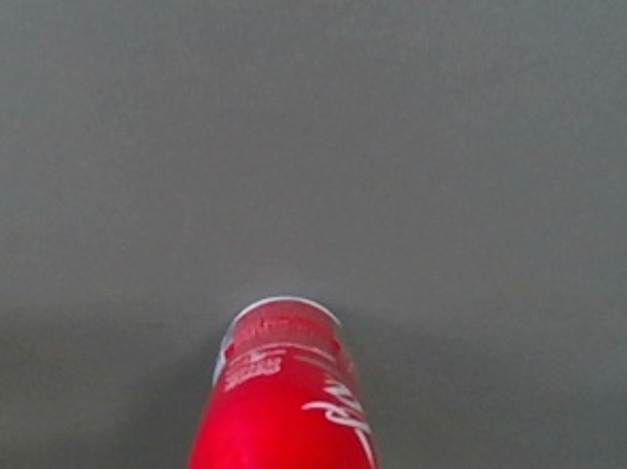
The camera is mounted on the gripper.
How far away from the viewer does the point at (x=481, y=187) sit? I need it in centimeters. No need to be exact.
31cm
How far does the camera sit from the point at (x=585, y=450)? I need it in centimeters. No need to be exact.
33cm
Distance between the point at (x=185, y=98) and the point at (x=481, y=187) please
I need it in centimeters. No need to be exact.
11cm
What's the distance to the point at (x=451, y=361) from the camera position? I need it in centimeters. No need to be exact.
32cm
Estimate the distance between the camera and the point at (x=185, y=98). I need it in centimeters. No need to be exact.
30cm
